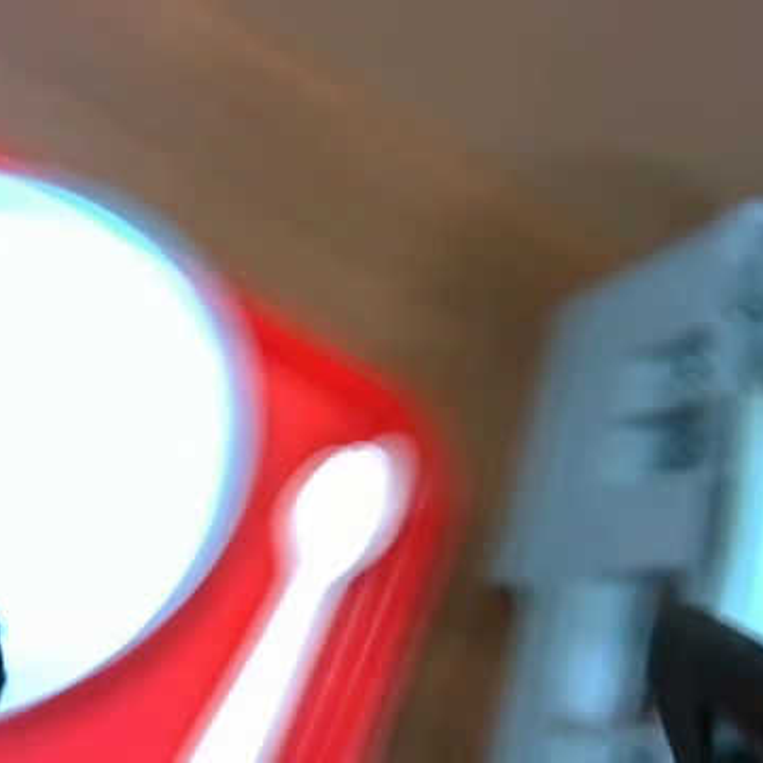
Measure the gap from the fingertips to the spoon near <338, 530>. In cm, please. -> 16.7cm.
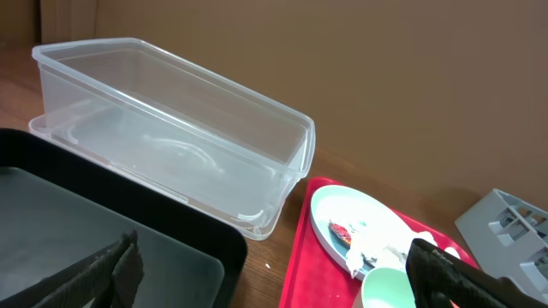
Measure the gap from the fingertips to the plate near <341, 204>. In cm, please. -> 37.2cm.
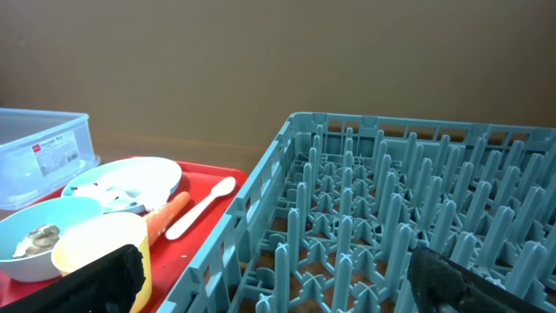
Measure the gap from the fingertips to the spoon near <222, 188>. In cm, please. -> 38.8cm.
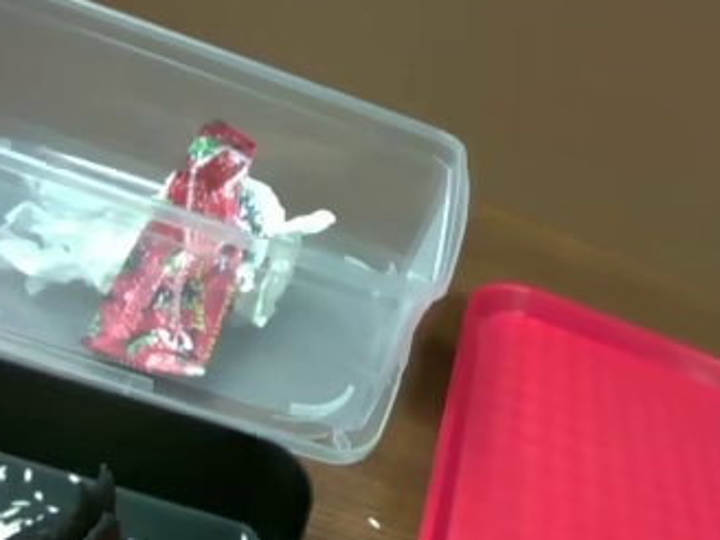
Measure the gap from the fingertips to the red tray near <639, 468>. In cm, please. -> 33.5cm.
